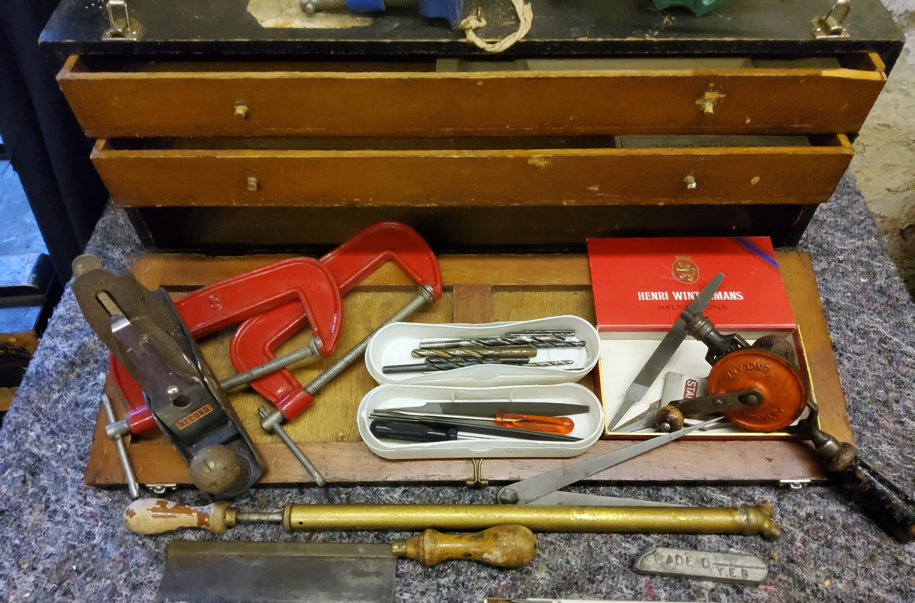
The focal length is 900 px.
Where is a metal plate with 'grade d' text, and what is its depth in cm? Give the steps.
Pixel: (701, 565)
Endpoints: (635, 560), (768, 571)
Size in pixels = sqrt((768 - 635)^2 + (571 - 560)^2) = 133 px
Physical size ≈ 11.8 cm
Distance from the camera = focal length * physical size / size in pixels = 900 * 11.8 / 133 = 79.8 cm
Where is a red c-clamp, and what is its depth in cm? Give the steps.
Pixel: (244, 307)
Endpoints: (114, 382), (330, 273)
Size in pixels = sqrt((330 - 114)^2 + (382 - 273)^2) = 242 px
Physical size ≈ 24.0 cm
Distance from the camera = focal length * physical size / size in pixels = 900 * 24.0 / 242 = 89.3 cm
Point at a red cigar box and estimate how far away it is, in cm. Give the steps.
Pixel: (668, 292)
Endpoints: (600, 341), (780, 272)
Size in pixels = sqrt((780 - 600)^2 + (341 - 272)^2) = 193 px
Physical size ≈ 19.4 cm
Distance from the camera = focal length * physical size / size in pixels = 900 * 19.4 / 193 = 90.5 cm
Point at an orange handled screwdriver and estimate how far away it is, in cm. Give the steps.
Pixel: (508, 421)
Endpoints: (391, 414), (574, 426)
Size in pixels = sqrt((574 - 391)^2 + (426 - 414)^2) = 183 px
Physical size ≈ 17.3 cm
Distance from the camera = focal length * physical size / size in pixels = 900 * 17.3 / 183 = 85.1 cm
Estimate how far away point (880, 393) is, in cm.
90.7
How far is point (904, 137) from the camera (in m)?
1.075
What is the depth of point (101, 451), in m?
0.846
